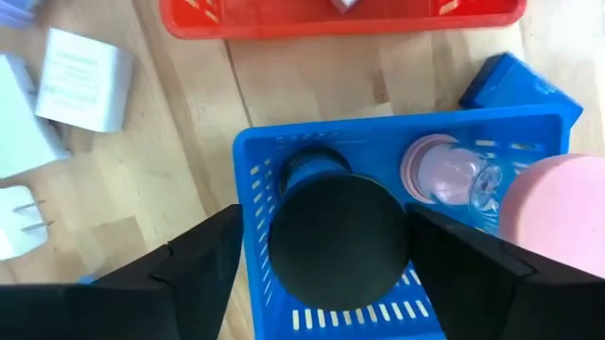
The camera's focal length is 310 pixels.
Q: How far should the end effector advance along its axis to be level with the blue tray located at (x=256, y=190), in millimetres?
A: 38 millimeters
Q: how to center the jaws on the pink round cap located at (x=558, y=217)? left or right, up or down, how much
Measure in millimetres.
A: Right by 74 millimeters, then up by 5 millimeters
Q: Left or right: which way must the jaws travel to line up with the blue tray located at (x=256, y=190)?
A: Left
